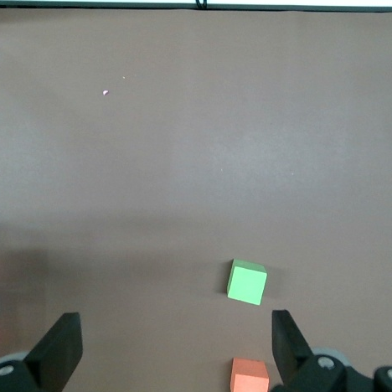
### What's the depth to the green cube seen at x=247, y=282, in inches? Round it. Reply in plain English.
The distance between the lens and the green cube seen at x=247, y=282 is 23in.

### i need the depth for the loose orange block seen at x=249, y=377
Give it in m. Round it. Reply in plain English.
The distance between the lens and the loose orange block seen at x=249, y=377 is 0.59m.

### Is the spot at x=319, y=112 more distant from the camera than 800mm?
No

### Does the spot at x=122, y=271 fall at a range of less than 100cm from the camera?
Yes

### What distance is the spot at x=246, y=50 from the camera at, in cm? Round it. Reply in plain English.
The spot at x=246, y=50 sits 62cm from the camera.

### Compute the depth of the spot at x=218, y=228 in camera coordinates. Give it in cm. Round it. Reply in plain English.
From the lens, the spot at x=218, y=228 is about 63cm away.

